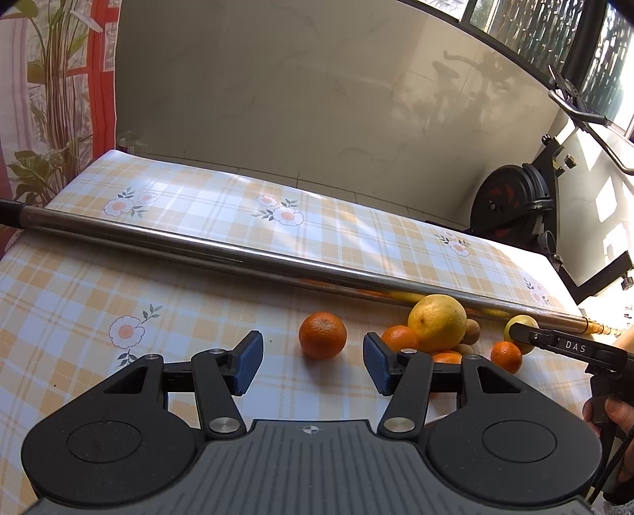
How far does the exercise bike at (515,202) sit from the long steel pole at (238,254) in millimetres? No need to be exact. Spell it out. One thousand two hundred thirty-nine millimetres.
How far does the brown round fruit at (472,332) sit from the big yellow citrus at (437,323) in millimetres? No need to be exact. Spell it out. Seventy-six millimetres.
How far does the lone tangerine at (322,335) sit from the checked flowered tablecloth at (198,206) in millimetres? No need to be exact. Spell it out. Two hundred twenty-four millimetres.
How far does point (404,406) sit from point (313,103) in millimetres? No need to be exact. Spell it out. One thousand three hundred thirty-three millimetres.
